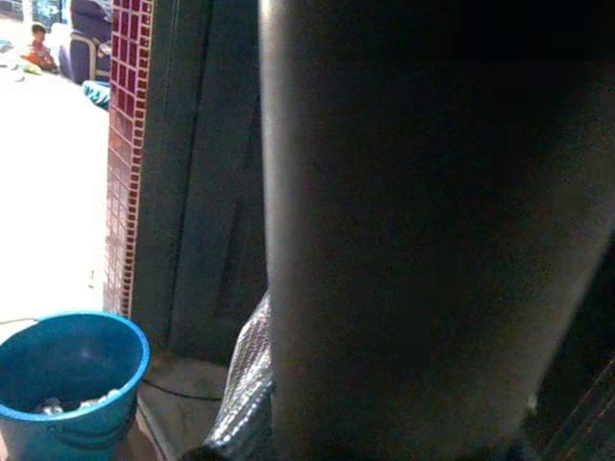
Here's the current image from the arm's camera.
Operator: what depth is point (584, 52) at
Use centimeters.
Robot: 4.5 centimeters.
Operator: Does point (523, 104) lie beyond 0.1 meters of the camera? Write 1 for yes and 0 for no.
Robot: 0
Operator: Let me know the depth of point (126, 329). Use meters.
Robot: 0.836 meters.
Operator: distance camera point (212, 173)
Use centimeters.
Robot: 85.8 centimeters.
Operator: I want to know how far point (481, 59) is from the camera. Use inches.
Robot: 1.9 inches.
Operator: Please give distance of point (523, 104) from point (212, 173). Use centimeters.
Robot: 85.0 centimeters.
